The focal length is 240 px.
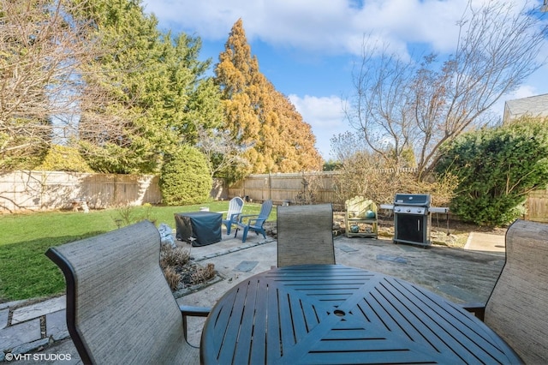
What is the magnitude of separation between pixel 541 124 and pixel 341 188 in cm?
501

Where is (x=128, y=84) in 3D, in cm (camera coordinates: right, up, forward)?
(-566, 380, 921)

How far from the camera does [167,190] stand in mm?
11648

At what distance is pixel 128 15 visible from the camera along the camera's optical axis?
10.8m

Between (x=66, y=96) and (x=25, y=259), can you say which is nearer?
(x=25, y=259)

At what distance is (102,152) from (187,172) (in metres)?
3.58

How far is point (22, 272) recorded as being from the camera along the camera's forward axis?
3457 millimetres

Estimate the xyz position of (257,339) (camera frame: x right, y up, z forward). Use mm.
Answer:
(-71, -667, 1010)

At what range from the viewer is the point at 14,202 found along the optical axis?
9.32 meters

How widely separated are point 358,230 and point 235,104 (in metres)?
12.1

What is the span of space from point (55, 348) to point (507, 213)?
28.5 feet

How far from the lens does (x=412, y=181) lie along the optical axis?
6.88 metres

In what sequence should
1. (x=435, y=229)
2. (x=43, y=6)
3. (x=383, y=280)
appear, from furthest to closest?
(x=435, y=229)
(x=43, y=6)
(x=383, y=280)

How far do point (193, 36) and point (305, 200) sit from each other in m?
12.5

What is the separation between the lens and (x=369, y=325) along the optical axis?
1.12 meters

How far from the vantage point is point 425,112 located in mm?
6680

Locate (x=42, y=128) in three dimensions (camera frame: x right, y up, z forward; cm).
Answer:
(-496, 116, 509)

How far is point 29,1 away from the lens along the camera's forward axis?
3445 millimetres

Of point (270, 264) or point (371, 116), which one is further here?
point (371, 116)

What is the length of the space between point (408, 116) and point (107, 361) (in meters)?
8.24

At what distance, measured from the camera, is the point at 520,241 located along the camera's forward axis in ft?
3.87

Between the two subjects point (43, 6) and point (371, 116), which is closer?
point (43, 6)

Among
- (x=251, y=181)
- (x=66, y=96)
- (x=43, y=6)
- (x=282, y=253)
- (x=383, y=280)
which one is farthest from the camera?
(x=251, y=181)
